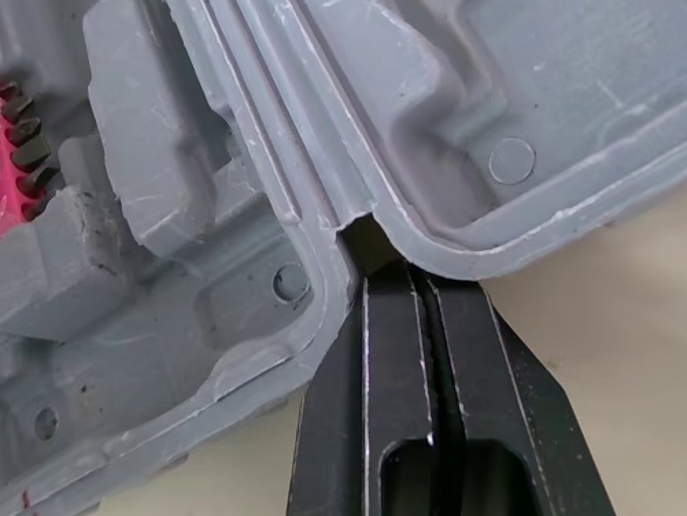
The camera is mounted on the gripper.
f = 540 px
Looking at the spot at pixel column 140, row 61 and the spot at pixel column 340, row 151, the one further back is the spot at pixel column 140, row 61.
Going straight from the spot at pixel column 446, row 439 to the spot at pixel column 167, row 87 covers 4 inches.
The spot at pixel column 167, row 87 sits 5 inches from the camera.
Seen from the camera, the spot at pixel column 228, row 24 lies at a depth of 4 inches.
